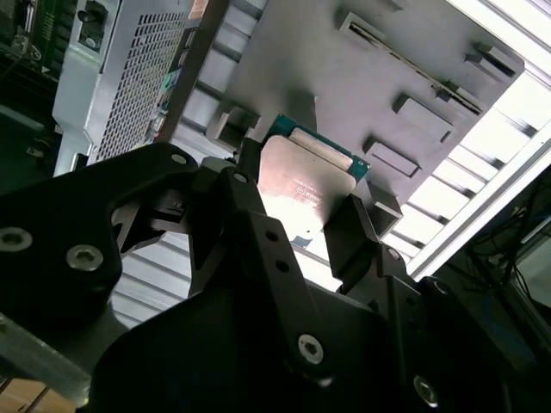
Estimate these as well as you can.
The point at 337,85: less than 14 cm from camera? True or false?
false
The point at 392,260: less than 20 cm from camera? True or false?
true
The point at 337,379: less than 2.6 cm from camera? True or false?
false
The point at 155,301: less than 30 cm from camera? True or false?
false
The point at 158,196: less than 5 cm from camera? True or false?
false
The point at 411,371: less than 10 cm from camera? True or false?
true
